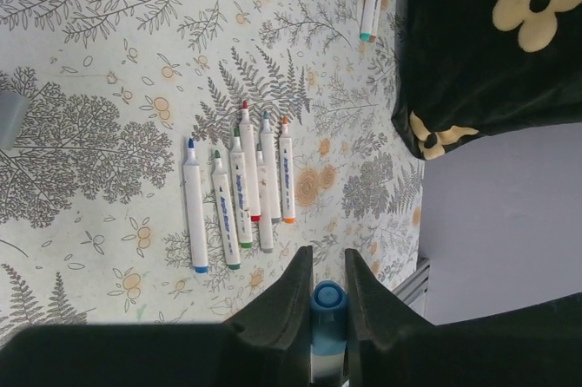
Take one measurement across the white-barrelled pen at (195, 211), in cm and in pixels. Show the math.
Real size ≈ 10.9 cm
Endpoints: (188, 140), (201, 272)
Size in the image = √((201 − 188)² + (272 − 140)²) = 133 px
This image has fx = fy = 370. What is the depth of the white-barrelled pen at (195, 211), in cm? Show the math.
Depth = focal length × real size / size in the image = 370 × 10.9 / 133 = 30.3 cm
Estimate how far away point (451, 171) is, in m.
0.767
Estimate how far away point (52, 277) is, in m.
0.231
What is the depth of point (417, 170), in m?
0.707
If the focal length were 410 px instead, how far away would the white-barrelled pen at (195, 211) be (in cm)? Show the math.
Depth = focal length × real size / size in the image = 410 × 10.9 / 133 = 33.6 cm
